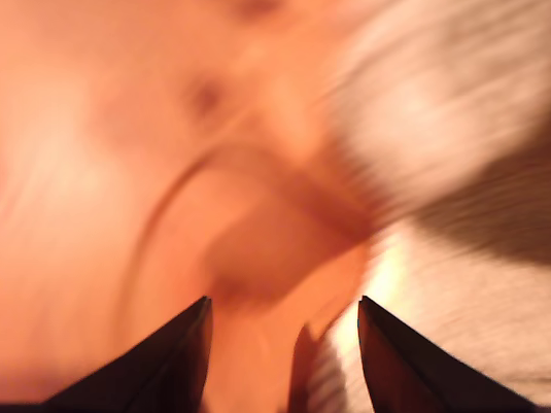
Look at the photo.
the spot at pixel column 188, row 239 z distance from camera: 0.19 m
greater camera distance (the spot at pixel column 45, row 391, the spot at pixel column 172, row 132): The spot at pixel column 172, row 132
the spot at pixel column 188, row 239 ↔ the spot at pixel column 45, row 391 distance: 0.07 m
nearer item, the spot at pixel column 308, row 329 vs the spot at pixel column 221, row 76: The spot at pixel column 308, row 329
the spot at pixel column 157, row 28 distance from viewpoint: 0.26 m
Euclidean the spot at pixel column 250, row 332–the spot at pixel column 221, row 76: 0.14 m
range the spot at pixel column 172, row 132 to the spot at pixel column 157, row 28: 0.08 m
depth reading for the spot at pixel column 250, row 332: 0.17 m
